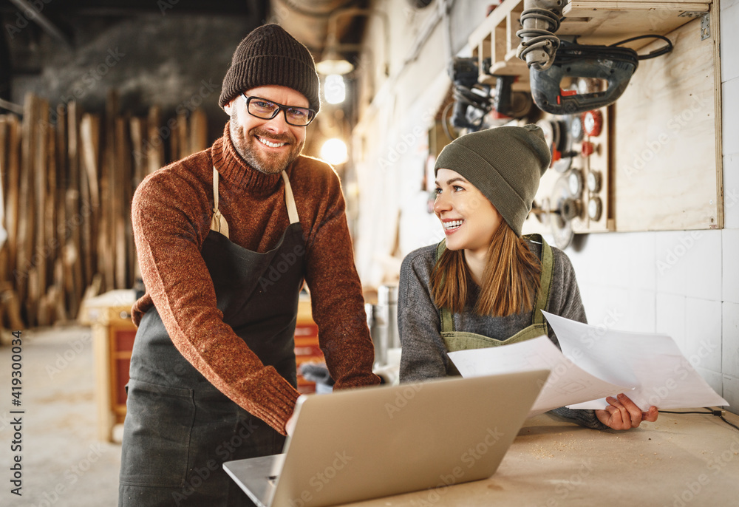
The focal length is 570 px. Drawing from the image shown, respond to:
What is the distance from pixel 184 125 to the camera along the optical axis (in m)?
7.73

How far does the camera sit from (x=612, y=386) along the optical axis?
113 centimetres

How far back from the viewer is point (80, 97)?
8.00m

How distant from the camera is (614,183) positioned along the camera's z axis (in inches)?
75.7

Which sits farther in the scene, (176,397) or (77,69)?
(77,69)

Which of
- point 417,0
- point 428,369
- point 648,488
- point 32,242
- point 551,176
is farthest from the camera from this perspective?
point 32,242

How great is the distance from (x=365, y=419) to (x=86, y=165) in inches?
317

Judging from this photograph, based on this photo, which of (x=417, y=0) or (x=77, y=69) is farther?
(x=77, y=69)

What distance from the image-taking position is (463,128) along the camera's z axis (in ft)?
9.08

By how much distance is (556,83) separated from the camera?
1.70 meters

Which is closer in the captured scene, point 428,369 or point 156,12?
point 428,369

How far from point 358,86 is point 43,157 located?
4.34 metres

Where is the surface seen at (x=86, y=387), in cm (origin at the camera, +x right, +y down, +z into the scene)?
(-242, 115, 484)

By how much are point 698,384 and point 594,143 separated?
1.13m

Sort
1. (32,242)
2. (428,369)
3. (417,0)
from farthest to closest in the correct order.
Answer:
(32,242)
(417,0)
(428,369)

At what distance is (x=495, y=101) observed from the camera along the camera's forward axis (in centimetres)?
226

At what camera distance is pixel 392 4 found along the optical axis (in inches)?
217

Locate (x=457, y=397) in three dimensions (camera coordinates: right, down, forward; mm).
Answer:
(128, 209, 822)

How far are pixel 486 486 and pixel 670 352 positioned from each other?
0.41 m

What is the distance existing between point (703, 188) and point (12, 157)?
8.01 meters

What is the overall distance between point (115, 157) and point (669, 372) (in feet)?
26.0

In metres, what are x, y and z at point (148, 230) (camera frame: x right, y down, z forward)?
(-0.50, -0.05, 1.29)

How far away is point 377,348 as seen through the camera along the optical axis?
9.62ft
